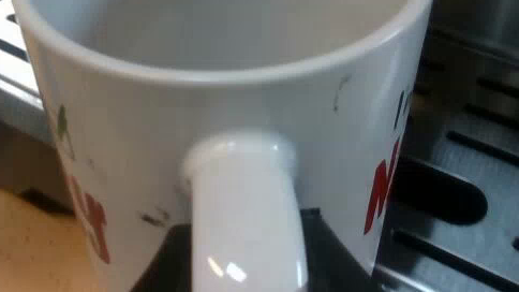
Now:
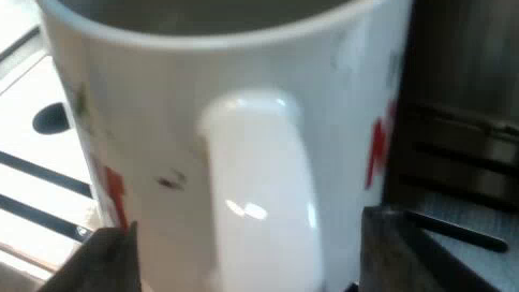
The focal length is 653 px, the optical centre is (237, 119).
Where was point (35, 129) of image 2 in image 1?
hidden
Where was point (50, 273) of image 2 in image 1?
hidden
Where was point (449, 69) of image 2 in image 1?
out of view
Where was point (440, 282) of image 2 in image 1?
on the gripper
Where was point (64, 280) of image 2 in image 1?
on the gripper
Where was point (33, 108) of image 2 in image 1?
out of view
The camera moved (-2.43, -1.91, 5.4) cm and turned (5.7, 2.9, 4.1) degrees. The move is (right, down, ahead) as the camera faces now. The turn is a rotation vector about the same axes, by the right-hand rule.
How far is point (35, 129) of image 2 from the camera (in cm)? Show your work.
Match in image 1: hidden, so can't triangulate
Depth by eye ≈ 24.6 cm
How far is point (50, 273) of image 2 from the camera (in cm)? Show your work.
Match in image 1: hidden, so can't triangulate
Depth by eye ≈ 19.8 cm
